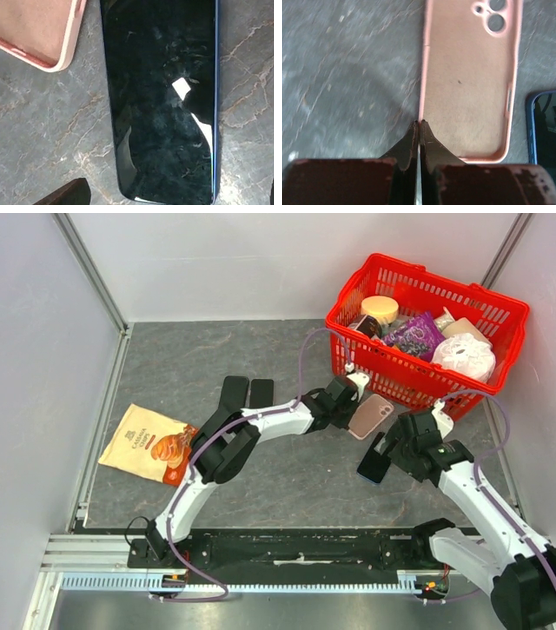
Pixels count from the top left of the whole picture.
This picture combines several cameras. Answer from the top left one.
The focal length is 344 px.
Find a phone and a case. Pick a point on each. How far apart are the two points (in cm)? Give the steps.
Phone: at (166, 83), depth ~ 20.6 cm
Case: at (35, 3), depth ~ 21.9 cm
Difference in the image plane ~ 10.1 cm
Depth difference = 21.9 - 20.6 = 1.3 cm
Distance = sqrt(difference in the image plane**2 + depth difference**2) = sqrt(10.1**2 + 1.3**2) = 10.2 cm
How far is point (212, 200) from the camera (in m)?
0.225
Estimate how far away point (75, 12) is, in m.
0.208
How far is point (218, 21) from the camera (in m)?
0.187
